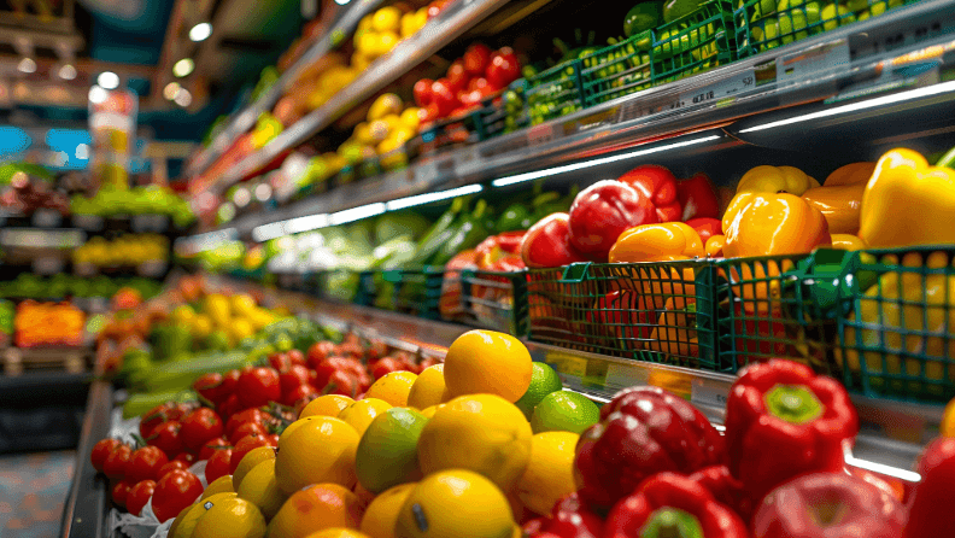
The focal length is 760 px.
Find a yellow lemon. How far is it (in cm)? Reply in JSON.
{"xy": [478, 439], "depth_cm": 47.6}
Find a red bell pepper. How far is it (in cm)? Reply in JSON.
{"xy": [643, 444], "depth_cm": 43.3}
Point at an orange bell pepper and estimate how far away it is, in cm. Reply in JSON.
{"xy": [660, 251], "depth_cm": 63.7}
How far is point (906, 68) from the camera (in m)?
0.471
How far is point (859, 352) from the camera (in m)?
0.452
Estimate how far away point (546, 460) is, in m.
0.510
